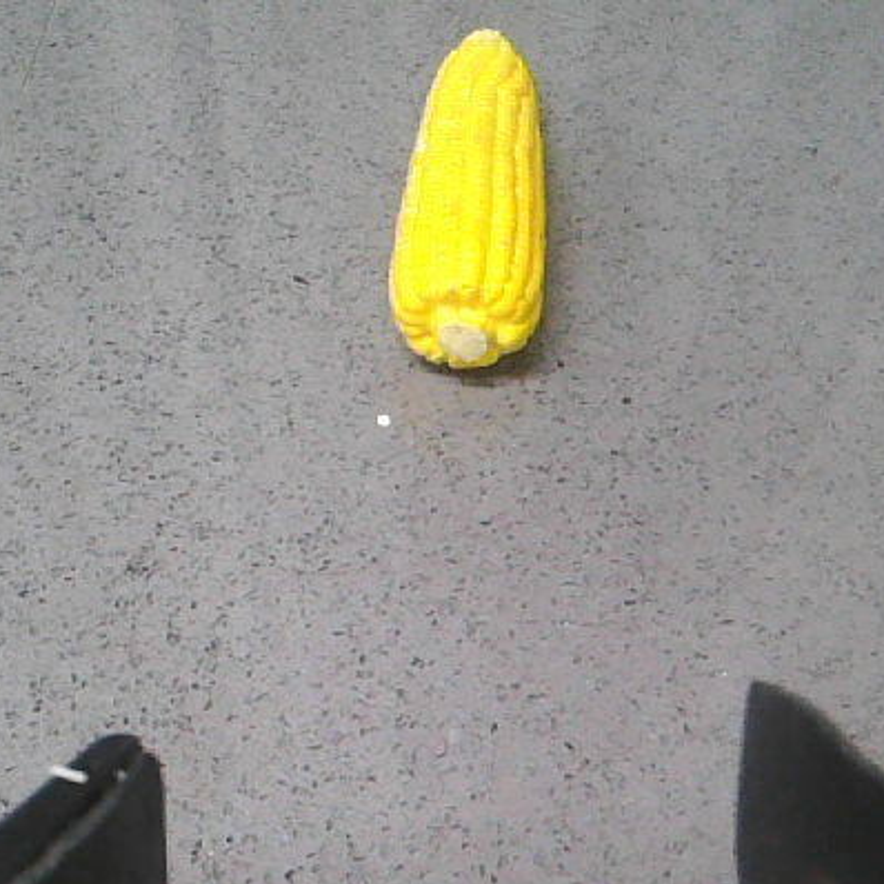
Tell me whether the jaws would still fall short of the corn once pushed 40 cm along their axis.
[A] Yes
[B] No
B

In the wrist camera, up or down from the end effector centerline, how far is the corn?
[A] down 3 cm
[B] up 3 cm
B

